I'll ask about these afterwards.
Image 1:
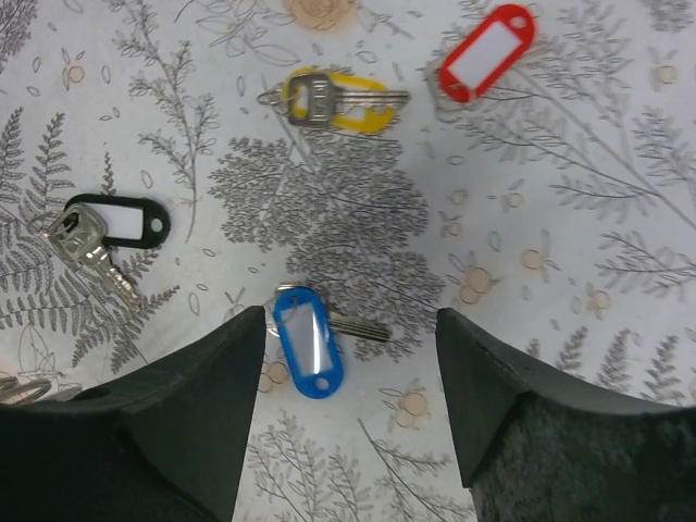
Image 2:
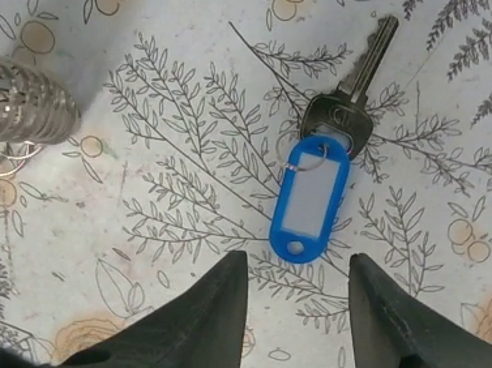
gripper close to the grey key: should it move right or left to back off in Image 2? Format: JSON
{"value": "left"}
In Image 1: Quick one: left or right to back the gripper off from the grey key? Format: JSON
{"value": "right"}
